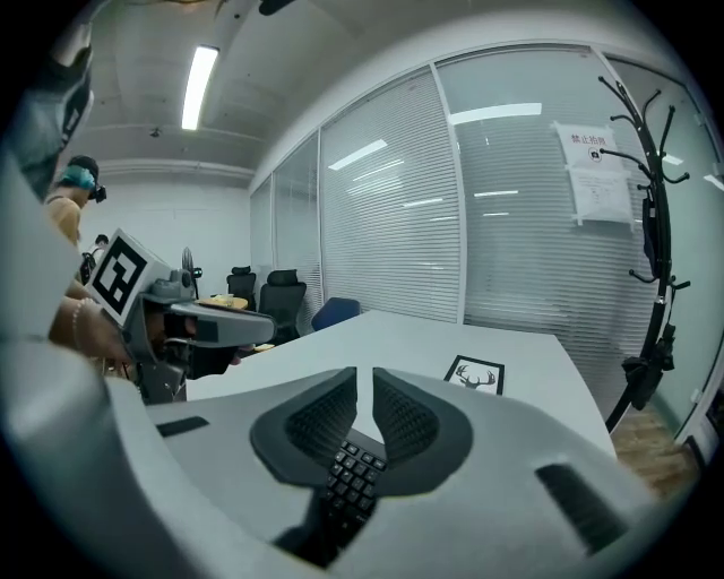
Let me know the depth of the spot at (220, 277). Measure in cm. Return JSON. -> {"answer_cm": 252.2}
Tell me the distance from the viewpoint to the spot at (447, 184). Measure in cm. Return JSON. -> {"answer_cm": 72.8}
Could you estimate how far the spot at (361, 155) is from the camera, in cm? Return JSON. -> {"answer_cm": 103.0}
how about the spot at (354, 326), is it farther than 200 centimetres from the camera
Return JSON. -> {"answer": false}
